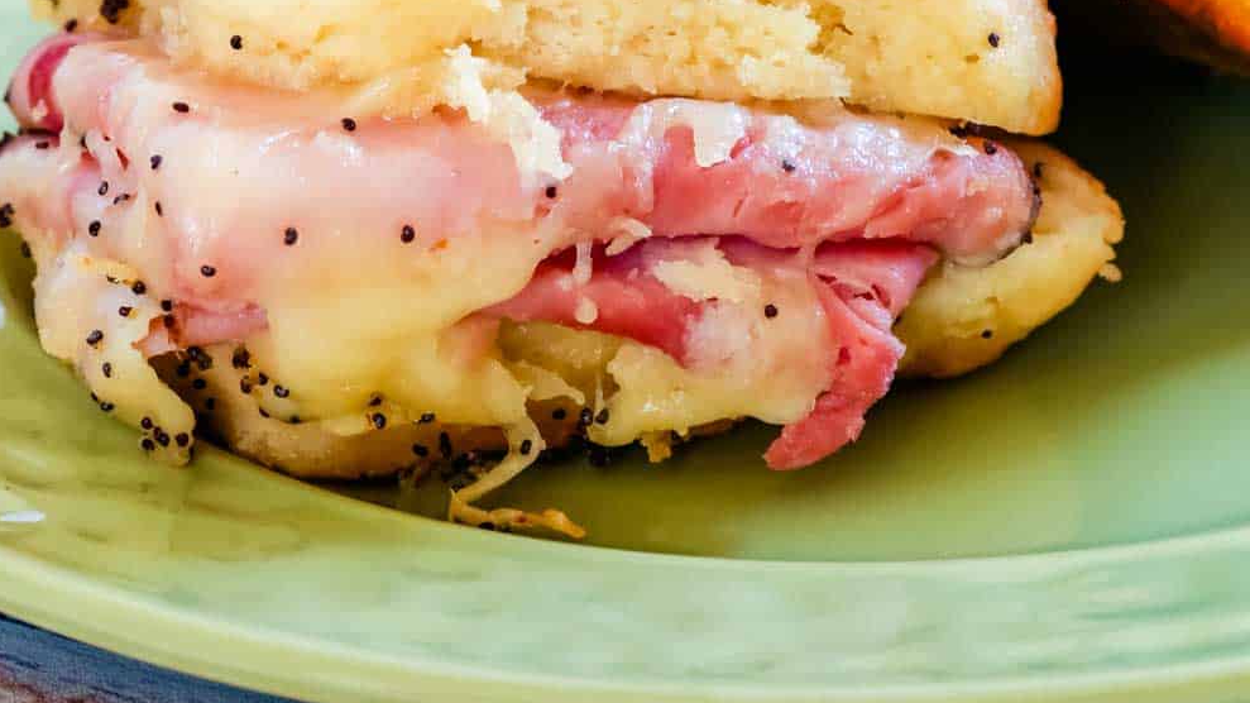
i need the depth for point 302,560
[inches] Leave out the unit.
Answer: 9.8
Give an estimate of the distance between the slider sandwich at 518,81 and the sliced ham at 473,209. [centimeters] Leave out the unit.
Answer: 0.9
